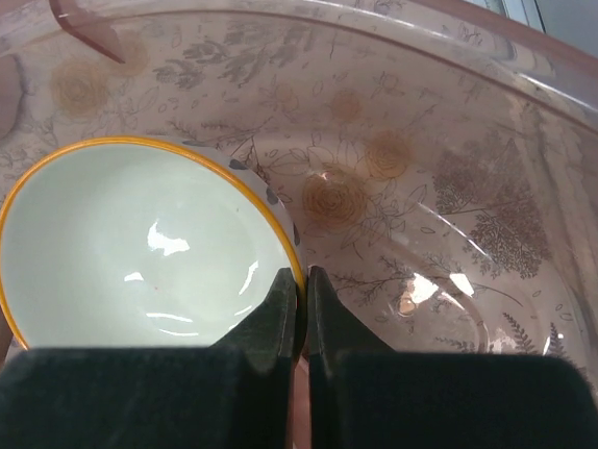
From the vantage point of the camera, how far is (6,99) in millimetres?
276

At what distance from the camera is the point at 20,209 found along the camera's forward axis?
13.8cm

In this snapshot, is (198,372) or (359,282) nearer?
(198,372)

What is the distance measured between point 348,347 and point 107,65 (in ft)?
0.851

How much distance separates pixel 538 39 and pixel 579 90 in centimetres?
1.4

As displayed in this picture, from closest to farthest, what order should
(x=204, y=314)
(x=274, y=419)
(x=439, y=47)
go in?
(x=274, y=419) < (x=439, y=47) < (x=204, y=314)

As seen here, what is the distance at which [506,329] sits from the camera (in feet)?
0.806

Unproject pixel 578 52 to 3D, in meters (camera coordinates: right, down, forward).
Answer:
(0.060, -0.037, 0.086)

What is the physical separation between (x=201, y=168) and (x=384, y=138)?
0.134m

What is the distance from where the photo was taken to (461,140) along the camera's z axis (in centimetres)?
23.6

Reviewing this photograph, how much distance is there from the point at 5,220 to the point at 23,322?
0.040m

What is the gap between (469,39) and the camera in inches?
3.46

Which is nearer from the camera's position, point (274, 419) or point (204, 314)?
point (274, 419)

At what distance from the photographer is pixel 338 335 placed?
0.278ft

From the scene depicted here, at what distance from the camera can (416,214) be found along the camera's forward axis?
24.6 cm

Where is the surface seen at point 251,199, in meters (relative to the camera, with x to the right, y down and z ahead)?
(-0.014, -0.008, 0.124)

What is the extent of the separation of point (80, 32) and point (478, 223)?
0.714 ft

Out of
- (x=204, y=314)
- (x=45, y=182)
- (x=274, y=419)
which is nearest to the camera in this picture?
(x=274, y=419)

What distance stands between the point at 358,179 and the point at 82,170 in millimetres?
155

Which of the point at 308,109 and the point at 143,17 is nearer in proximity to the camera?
the point at 143,17

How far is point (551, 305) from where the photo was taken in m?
0.240

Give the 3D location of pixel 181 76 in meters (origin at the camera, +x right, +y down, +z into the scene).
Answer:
(-0.073, -0.092, 0.256)

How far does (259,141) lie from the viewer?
0.254m
